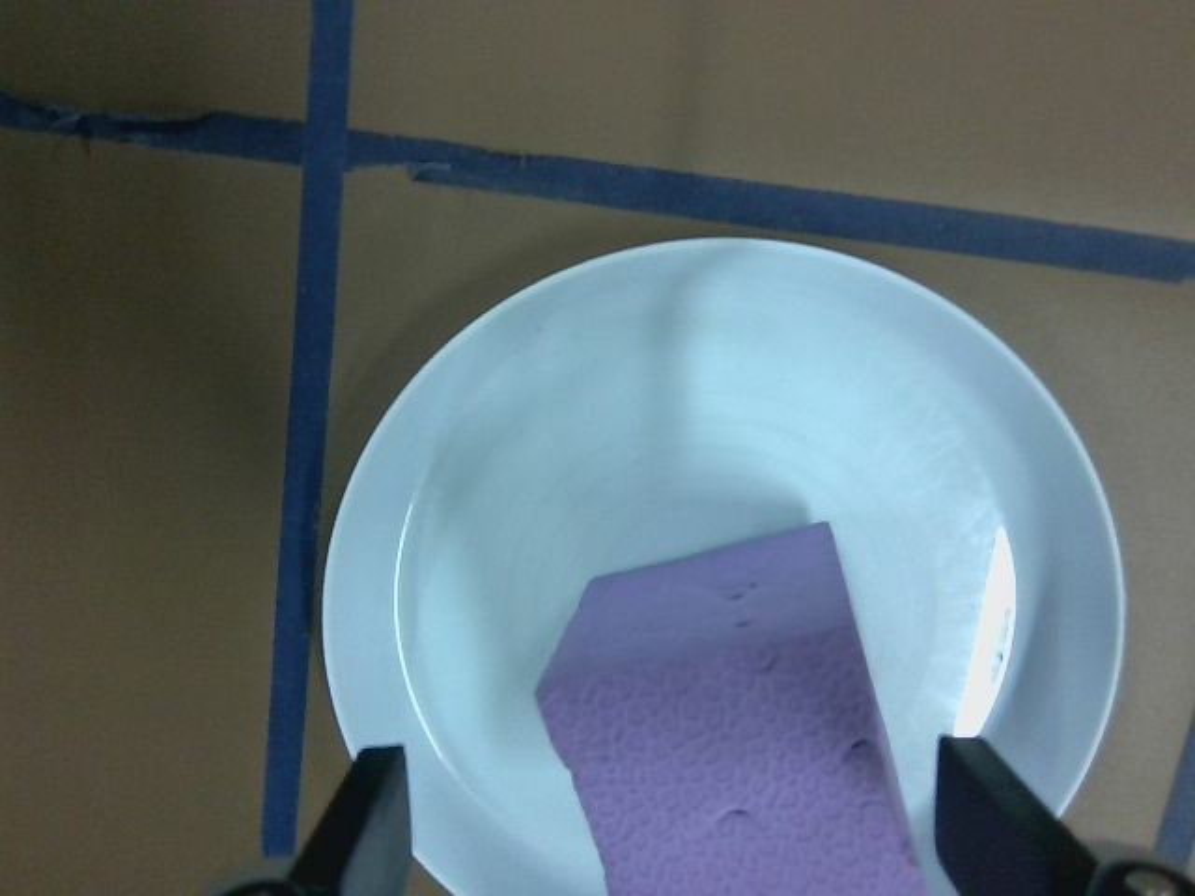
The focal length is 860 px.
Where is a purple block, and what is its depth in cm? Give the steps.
Location: (706, 699)
Edges: (576, 784), (875, 705)
Apparent size = sqrt((875 - 576)^2 + (784 - 705)^2) = 309 px
Physical size ≈ 5.4 cm
Depth = focal length * physical size / apparent size = 860 * 5.4 / 309 = 15.0 cm
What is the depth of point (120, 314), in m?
0.21
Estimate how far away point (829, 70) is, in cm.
19.2
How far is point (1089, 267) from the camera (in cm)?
19.7
